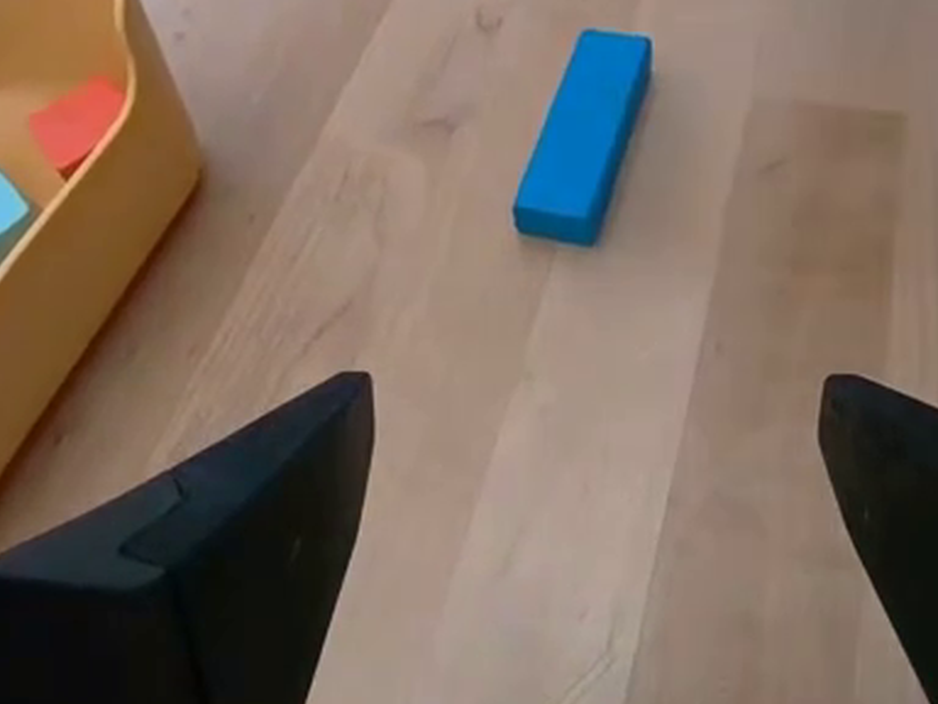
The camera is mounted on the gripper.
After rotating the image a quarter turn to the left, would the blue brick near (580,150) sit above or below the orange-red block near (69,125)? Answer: above
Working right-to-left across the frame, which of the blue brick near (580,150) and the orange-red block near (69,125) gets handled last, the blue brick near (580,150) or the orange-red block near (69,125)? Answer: the orange-red block
